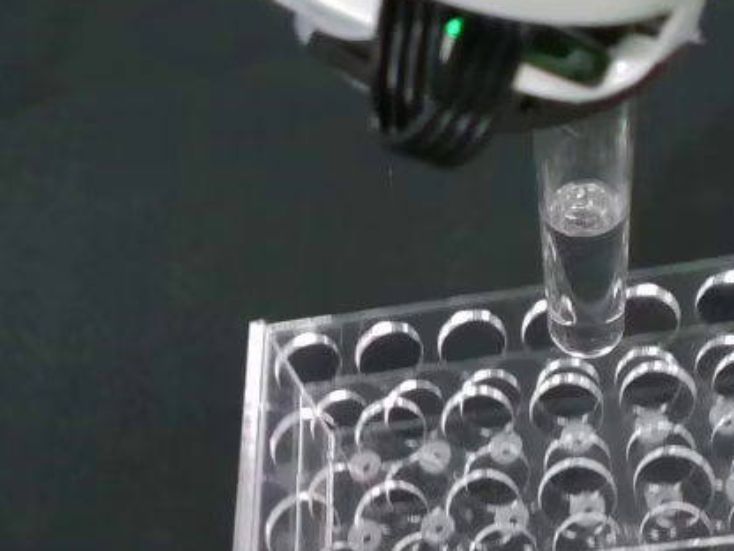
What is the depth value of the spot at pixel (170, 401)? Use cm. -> Close to 40.3 centimetres.
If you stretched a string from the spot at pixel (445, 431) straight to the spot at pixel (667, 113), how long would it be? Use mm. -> Around 161 millimetres, point to point.
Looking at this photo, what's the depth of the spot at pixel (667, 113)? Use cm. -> The camera is 42.2 centimetres from the spot at pixel (667, 113).
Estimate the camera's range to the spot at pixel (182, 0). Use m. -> It's about 0.533 metres away.
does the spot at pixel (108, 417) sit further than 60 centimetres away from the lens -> No.
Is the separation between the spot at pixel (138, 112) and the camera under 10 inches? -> No.
